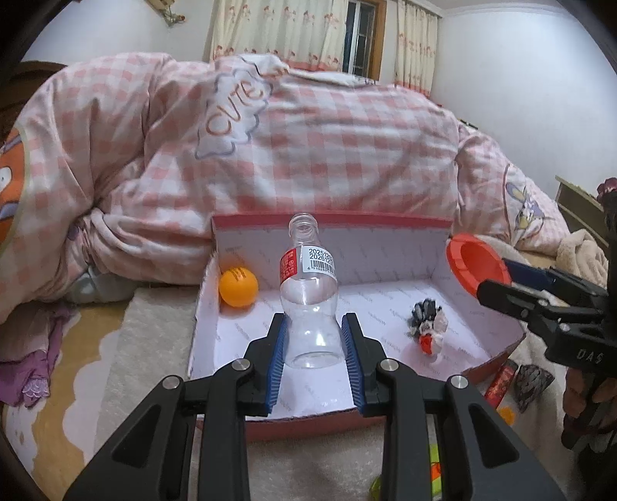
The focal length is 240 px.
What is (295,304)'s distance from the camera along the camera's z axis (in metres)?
0.12

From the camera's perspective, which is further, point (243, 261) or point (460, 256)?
point (243, 261)

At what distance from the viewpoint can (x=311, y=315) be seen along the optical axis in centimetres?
11.1

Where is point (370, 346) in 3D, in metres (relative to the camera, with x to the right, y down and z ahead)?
(0.023, 0.035, 0.090)

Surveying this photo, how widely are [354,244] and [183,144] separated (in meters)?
0.22

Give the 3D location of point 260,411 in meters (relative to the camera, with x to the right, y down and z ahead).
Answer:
(-0.018, 0.050, 0.065)

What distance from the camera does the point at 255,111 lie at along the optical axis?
21.7 centimetres

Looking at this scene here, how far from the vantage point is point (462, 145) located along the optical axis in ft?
1.28

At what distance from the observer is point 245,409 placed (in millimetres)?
64

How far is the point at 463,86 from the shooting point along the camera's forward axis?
1.62 meters

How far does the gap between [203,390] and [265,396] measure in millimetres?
23

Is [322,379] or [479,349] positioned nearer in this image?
[322,379]

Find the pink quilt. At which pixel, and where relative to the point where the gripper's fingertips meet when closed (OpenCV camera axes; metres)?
(308, 146), offset (-0.005, -0.149, 0.091)

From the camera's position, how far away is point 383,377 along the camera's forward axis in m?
0.07

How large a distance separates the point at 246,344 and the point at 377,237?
6.72 inches

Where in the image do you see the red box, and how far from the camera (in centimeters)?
(331,221), 22.7 centimeters

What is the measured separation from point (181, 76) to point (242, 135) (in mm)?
144

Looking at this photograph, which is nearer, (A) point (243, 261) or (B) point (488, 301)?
(B) point (488, 301)

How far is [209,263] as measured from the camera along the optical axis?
0.664 ft
